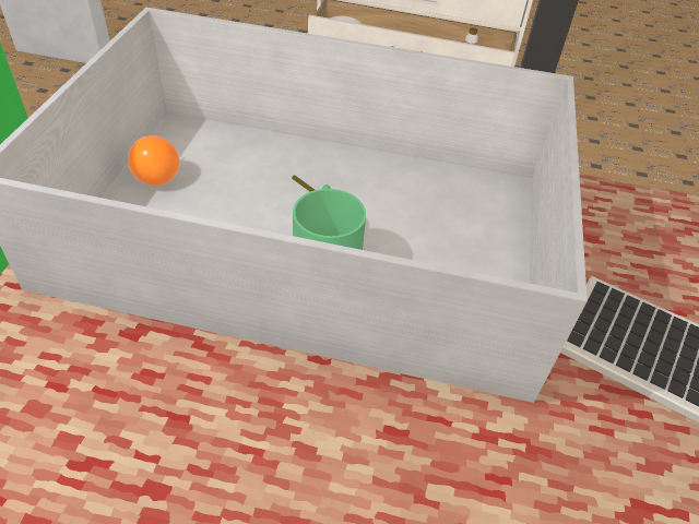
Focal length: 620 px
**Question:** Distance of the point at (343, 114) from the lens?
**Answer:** ~923 millimetres

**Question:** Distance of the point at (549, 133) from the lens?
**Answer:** ~856 millimetres

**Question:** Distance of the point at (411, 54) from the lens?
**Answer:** ~833 millimetres

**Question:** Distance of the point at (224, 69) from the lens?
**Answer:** ~913 millimetres

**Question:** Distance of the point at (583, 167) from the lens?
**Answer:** ~2082 millimetres

